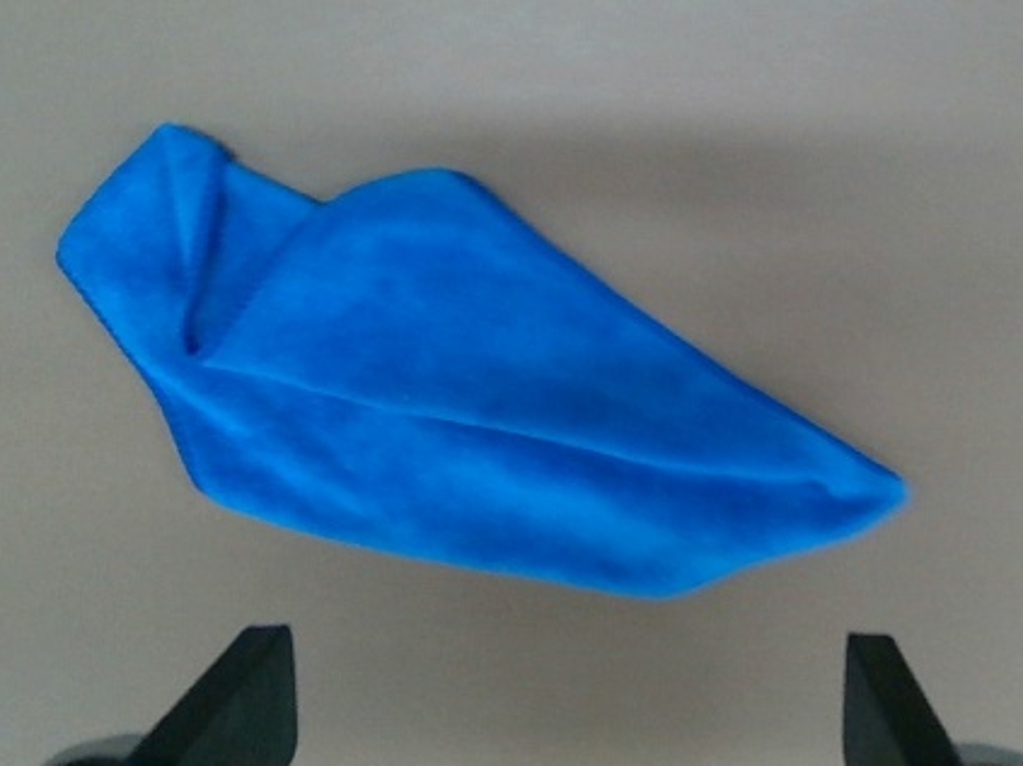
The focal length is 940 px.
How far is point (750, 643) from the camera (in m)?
0.445
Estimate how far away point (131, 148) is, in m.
0.368
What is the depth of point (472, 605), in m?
0.434
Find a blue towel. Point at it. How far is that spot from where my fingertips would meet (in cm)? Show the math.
Where the fingertips would meet: at (578, 653), depth ≈ 16.4 cm
Blue towel: at (383, 370), depth ≈ 39.0 cm
Forward = object depth - fingertip depth = 39.0 - 16.4 = 22.6 cm
Right of the fingertips ≈ -9.6 cm
Down from the fingertips ≈ -3.6 cm
Total distance = sqrt(forward^2 + right^2 + down^2) = sqrt(22.6^2 + (-9.6)^2 + (-3.6)^2) = 24.8 cm
